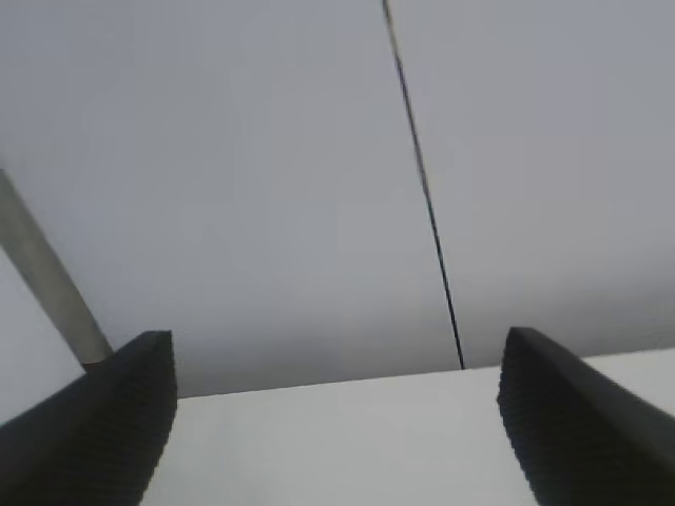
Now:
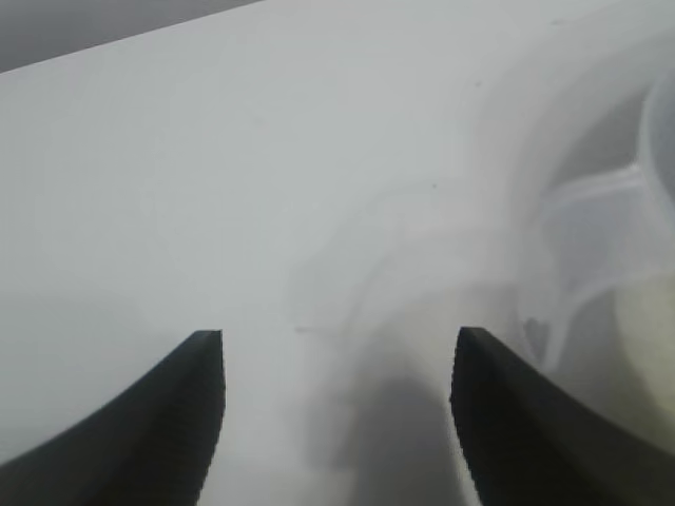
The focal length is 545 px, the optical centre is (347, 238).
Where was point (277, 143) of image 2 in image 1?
out of view
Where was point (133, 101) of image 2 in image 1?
[365, 444]
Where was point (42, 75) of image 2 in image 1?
[304, 402]
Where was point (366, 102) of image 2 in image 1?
[521, 488]
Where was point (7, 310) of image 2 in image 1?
out of view
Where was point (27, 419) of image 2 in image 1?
out of view
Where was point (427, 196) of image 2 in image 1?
out of view
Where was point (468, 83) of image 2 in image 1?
hidden
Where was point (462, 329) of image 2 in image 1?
on the gripper
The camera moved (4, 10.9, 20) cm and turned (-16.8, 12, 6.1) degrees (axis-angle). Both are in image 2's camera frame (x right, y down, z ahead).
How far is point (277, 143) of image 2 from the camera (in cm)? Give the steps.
Same point in image 1: out of view, so can't triangulate
Depth by eye ~ 24.7 cm
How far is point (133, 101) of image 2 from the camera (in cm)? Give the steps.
Same point in image 1: (365, 444)
Lens distortion: small
With the camera's turn undone = (365, 444) rotated by (16.8, -12, -6.1) degrees = (264, 279)
Shift in y = 279 - 101 = 178 px
Pixels from centre = 279 - 238 = 41 px
Depth = (focal length * move down - pixels from centre * move ahead) / shift = (545 * 10.9 - 41 * 20) / 178 = (5940.5 - 820) / 178 = 5120.5 / 178 = 28.8 cm
